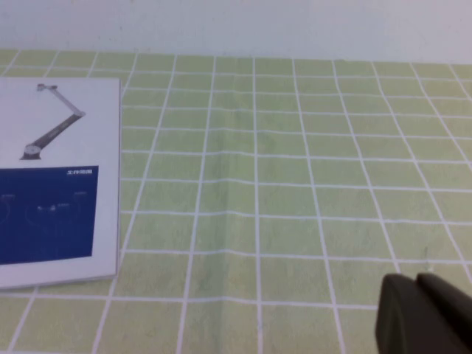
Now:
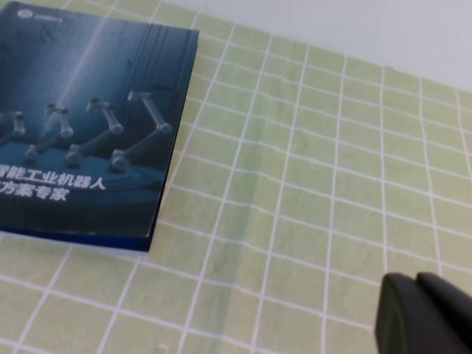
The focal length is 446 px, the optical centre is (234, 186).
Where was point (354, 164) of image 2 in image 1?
[327, 150]
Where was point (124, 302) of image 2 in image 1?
[99, 345]
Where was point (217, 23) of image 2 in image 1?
[158, 59]
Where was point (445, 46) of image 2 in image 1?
[387, 23]
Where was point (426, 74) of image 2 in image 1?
[377, 57]
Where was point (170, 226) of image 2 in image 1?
[141, 253]
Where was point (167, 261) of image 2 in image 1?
[144, 290]
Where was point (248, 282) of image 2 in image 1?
[240, 291]
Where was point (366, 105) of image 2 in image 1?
[325, 96]
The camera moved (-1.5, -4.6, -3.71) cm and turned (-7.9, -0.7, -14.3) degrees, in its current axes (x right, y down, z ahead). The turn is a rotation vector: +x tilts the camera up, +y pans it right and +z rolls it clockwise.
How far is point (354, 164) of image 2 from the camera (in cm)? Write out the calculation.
In image 1: (327, 150)
Lens distortion: small
Corrected for the turn = (327, 150) rotated by (7.9, 0.7, 14.3) degrees = (348, 113)
Disparity in y = 113 − 164 = -51 px
Pixels from centre = 113 − 186 = -73 px
Depth = (focal length × move down − pixels from centre × move ahead) ÷ disparity = (446 × (-4.6) − (-73) × (-3.71)) ÷ (-51) = (-2051.6 − 270.83) ÷ (-51) = -2322.43 ÷ (-51) = 45.5 cm
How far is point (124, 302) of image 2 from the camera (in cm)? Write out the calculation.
In image 1: (99, 345)
Lens distortion: small
Corrected for the turn = (99, 345) rotated by (7.9, 0.7, 14.3) degrees = (83, 243)
Disparity in y = 243 − 302 = -59 px
Pixels from centre = 243 − 186 = 57 px
Depth = (focal length × move down − pixels from centre × move ahead) ÷ disparity = (446 × (-4.6) − 57 × (-3.71)) ÷ (-59) = (-2051.6 − (-211.47)) ÷ (-59) = -1840.13 ÷ (-59) = 31.2 cm
